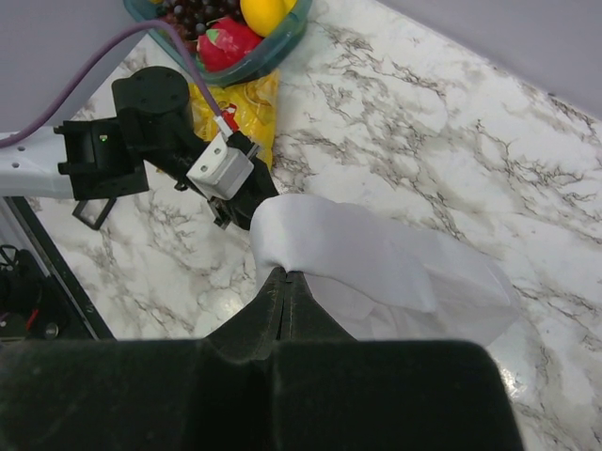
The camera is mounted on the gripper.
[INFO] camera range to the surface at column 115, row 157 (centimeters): 37
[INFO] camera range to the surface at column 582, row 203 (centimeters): 45
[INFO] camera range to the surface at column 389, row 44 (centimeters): 59
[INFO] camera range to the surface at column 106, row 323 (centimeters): 62
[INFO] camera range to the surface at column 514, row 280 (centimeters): 46
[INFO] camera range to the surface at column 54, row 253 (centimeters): 69
